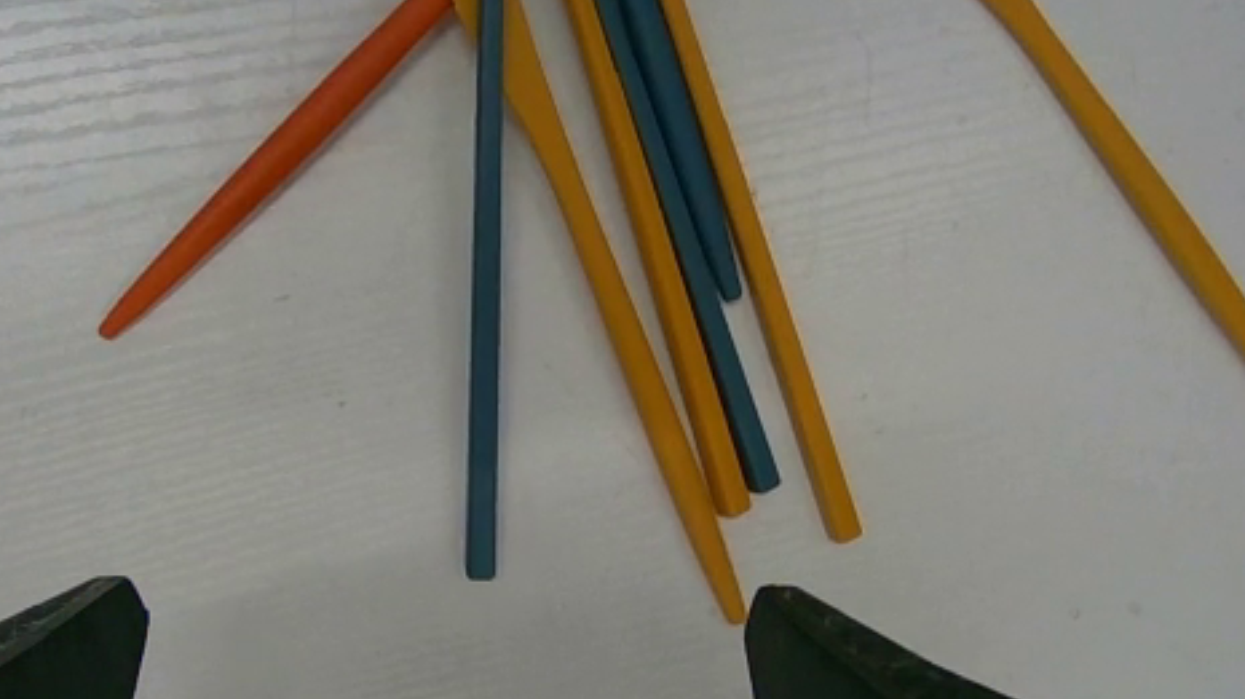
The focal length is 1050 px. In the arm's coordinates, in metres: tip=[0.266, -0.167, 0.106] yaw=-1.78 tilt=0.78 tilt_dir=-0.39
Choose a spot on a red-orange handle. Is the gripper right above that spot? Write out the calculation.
Red-orange handle: pixel (279, 175)
Spot straight below the gripper: (388, 510)
Error right in the image ≈ -0.023 m
Error up in the image ≈ 0.074 m
Image right, in the arm's axes = (cos(yaw), sin(yaw)) = (cos(-1.78), sin(-1.78)) = (-0.208, -0.978)
Image up, in the arm's axes = (-sin(yaw), cos(yaw)) = (0.978, -0.208)
Move = error right × image right + error up × image up = -0.023 × (-0.208, -0.978) + 0.074 × (0.978, -0.208) = (0.077, 0.007) m
Target = tip + move = (0.266, -0.167) + (0.077, 0.007) = (0.343, -0.160) m
Distance to move = √(0.077² + 0.007²) = 0.077 m
Lined up (within 0.02 m)? 0.077 ≥ 0.02, so no
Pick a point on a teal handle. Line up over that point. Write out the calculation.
Teal handle: pixel (483, 228)
Spot straight below the gripper: (388, 510)
Error right in the image ≈ 0.020 m
Error up in the image ≈ 0.063 m
Image right, in the arm's axes = (cos(yaw), sin(yaw)) = (cos(-1.78), sin(-1.78)) = (-0.208, -0.978)
Image up, in the arm's axes = (-sin(yaw), cos(yaw)) = (0.978, -0.208)
Move = error right × image right + error up × image up = 0.020 × (-0.208, -0.978) + 0.063 × (0.978, -0.208) = (0.057, -0.033) m
Target = tip + move = (0.266, -0.167) + (0.057, -0.033) = (0.323, -0.200) m
Distance to move = √(0.057² + (-0.033)²) = 0.066 m
Lined up already (within 0.02 m)? 0.066 ≥ 0.02, so no
